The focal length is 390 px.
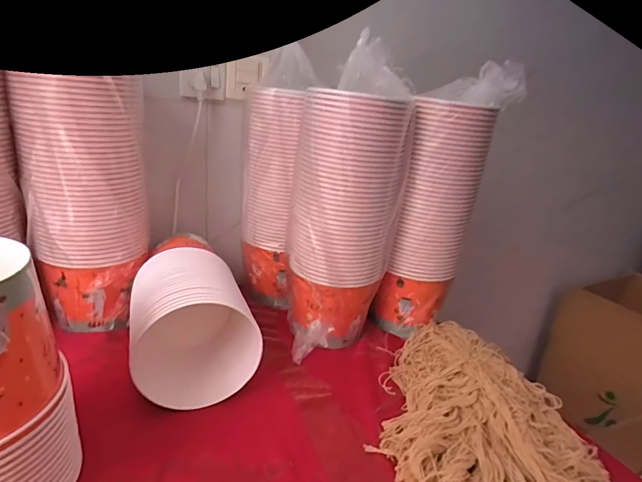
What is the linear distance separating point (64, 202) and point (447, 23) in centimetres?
72.5

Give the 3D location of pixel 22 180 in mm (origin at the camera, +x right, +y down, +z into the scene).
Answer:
(-438, -89, 576)

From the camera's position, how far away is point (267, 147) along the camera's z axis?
70.4cm

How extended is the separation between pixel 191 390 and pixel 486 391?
15.52 inches

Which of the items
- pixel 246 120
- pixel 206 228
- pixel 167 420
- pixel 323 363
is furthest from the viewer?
pixel 206 228

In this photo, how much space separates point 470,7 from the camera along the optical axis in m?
0.68

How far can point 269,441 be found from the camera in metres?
0.51

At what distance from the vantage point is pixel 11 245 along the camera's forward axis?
14.62 inches

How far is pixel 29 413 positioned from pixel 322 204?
0.42 metres

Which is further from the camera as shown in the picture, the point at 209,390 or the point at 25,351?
the point at 209,390

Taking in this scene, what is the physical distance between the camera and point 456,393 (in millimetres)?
546

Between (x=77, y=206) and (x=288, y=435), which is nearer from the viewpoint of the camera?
(x=288, y=435)

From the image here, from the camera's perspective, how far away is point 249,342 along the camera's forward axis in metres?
0.54

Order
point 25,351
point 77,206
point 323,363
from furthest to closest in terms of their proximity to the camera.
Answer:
1. point 323,363
2. point 77,206
3. point 25,351

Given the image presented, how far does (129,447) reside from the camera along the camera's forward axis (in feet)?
1.54

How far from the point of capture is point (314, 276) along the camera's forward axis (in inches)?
25.35

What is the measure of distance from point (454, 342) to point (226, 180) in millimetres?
557

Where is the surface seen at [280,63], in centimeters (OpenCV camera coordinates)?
(-7.6, -33.1, 73.4)

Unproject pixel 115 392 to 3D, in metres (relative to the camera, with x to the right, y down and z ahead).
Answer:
(-0.275, 0.203, 0.528)

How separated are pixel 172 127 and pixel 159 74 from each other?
0.307ft

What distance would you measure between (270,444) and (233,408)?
0.08 meters

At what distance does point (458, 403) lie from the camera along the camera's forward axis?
537 millimetres

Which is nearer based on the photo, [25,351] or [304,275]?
[25,351]
